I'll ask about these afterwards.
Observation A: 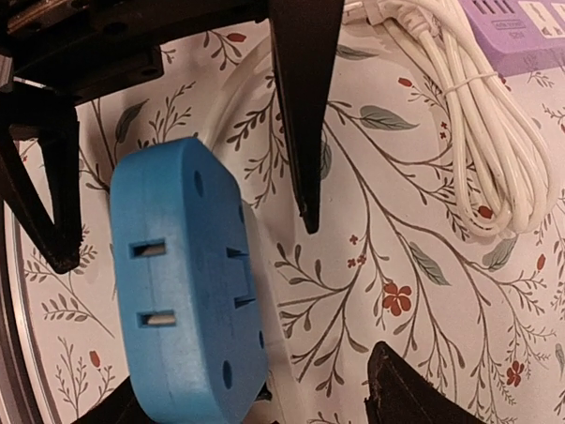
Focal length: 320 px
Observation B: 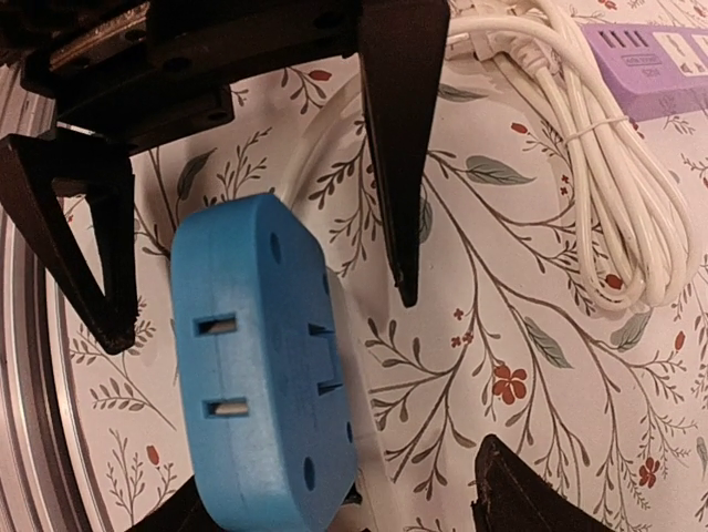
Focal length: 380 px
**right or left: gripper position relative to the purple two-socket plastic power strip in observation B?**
Left.

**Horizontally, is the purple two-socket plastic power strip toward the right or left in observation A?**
Right.

